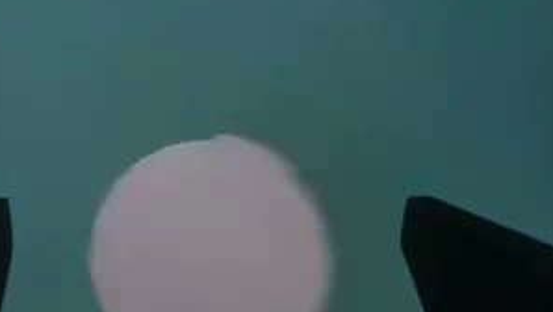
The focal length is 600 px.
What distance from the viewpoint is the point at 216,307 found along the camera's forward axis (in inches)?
4.27

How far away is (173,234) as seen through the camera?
106mm

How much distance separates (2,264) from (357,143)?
10.4 cm

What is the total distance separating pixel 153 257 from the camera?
106 mm

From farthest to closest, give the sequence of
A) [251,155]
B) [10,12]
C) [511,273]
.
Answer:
[10,12] → [251,155] → [511,273]

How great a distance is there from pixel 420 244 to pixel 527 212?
0.258 ft

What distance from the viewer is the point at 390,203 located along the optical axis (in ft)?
0.569

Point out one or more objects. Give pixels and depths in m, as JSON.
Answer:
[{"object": "white cap", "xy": [210, 255], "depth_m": 0.107}]

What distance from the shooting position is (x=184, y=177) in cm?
10.6

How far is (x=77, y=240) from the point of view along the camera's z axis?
166 mm

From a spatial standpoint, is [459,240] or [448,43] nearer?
[459,240]

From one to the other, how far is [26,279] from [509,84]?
14.4 cm

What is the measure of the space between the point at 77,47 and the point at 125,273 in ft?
0.275

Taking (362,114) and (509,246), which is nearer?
(509,246)

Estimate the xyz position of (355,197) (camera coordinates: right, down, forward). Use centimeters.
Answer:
(2.0, 1.1, 17.3)

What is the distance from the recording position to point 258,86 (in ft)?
0.557

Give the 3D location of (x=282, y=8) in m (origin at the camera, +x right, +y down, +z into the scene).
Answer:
(0.001, -0.041, 0.169)

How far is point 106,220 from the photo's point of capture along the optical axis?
0.350 ft
